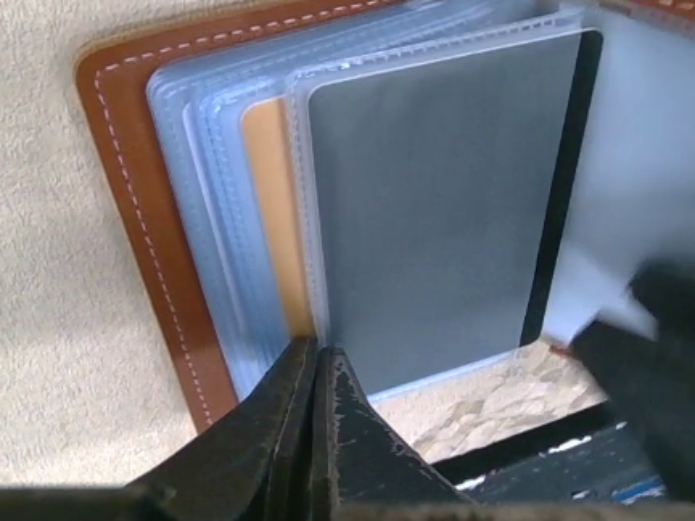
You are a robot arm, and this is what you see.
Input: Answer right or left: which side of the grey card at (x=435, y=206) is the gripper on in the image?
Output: left
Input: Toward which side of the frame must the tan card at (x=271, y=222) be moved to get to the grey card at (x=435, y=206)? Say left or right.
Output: right
